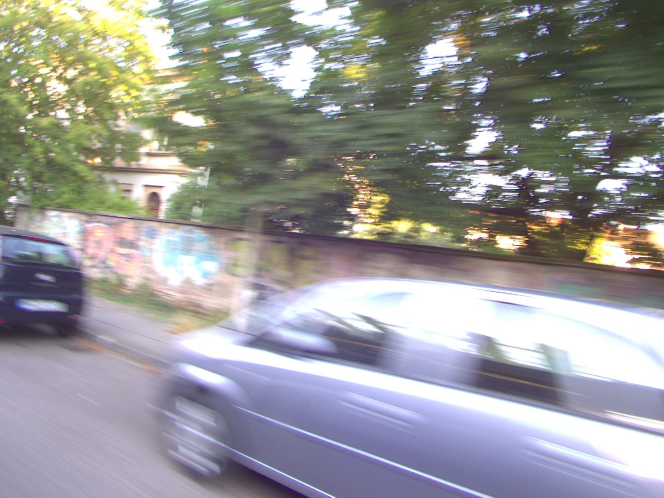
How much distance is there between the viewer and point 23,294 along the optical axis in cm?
521

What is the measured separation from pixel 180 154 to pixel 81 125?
501 inches

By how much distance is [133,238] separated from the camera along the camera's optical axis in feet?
35.6

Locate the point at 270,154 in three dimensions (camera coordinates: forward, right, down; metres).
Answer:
(6.02, -0.91, -1.34)

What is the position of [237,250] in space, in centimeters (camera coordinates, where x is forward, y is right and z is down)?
(907, -211, 2)

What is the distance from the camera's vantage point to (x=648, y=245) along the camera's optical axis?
10.6 m

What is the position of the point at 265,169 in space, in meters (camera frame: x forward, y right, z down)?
(6.05, -0.98, -1.13)

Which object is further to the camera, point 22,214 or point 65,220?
point 22,214

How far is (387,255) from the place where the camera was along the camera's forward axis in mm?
7419

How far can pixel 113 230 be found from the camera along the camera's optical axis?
1130cm

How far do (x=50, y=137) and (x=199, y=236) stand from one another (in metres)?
8.58

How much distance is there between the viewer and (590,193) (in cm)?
717

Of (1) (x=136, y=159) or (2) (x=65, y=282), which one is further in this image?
(1) (x=136, y=159)

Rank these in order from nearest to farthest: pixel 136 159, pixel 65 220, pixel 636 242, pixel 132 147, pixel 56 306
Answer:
pixel 56 306, pixel 636 242, pixel 65 220, pixel 136 159, pixel 132 147

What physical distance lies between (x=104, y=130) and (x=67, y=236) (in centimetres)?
674

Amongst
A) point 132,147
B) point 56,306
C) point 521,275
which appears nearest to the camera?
point 56,306

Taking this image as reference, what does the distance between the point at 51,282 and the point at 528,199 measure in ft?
26.4

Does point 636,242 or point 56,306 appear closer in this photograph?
point 56,306

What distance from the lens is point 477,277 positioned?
21.8 feet

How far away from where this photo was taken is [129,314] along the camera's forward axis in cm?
857

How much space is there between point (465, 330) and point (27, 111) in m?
15.7

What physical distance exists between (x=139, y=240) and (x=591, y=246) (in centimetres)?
1055

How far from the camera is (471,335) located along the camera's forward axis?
265 cm
